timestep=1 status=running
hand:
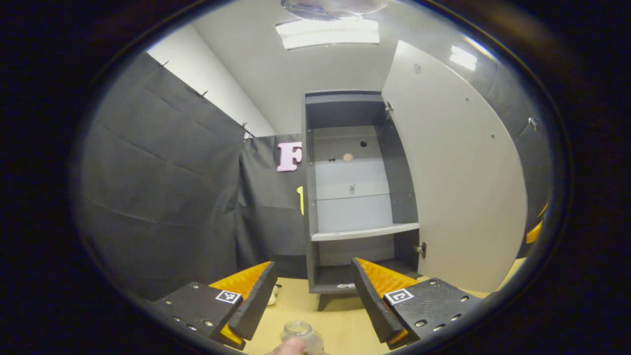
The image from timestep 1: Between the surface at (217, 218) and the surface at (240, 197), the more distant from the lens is the surface at (240, 197).
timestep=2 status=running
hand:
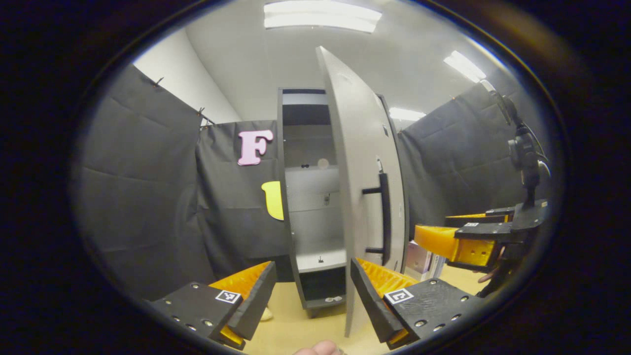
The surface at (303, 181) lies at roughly 63 centimeters from the camera.
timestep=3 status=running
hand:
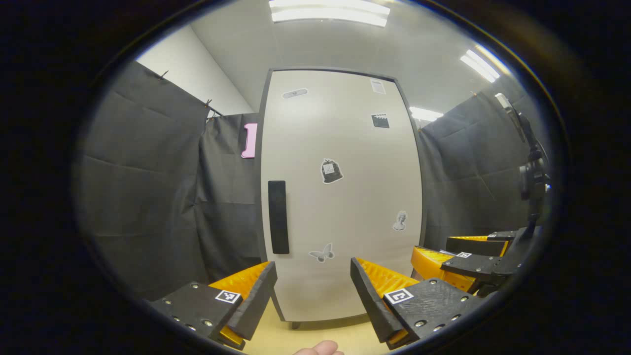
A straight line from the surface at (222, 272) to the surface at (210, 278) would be 10 centimeters long.
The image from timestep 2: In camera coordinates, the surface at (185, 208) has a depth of 61 centimeters.
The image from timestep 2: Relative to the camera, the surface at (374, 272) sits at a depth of 10 centimeters.
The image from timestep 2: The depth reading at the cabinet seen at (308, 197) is 63 centimeters.
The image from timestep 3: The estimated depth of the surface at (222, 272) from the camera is 56 centimeters.
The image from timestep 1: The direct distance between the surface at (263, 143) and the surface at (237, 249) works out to 77 centimeters.
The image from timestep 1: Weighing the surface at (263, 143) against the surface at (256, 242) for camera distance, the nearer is the surface at (256, 242).
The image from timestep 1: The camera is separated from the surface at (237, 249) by 69 centimeters.
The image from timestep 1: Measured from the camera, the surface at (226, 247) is 67 centimeters away.
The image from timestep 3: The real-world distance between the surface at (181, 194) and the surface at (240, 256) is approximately 48 centimeters.
